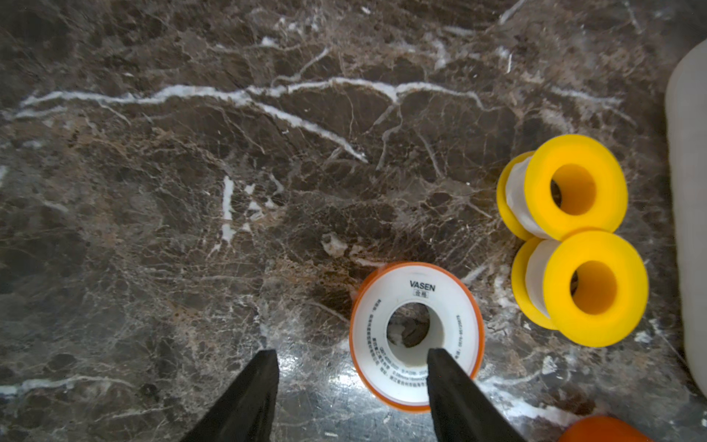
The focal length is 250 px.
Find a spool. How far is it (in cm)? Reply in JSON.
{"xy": [391, 367], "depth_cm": 13.2}
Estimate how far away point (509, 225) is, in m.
0.158
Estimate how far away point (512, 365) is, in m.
0.154
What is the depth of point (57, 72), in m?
0.164
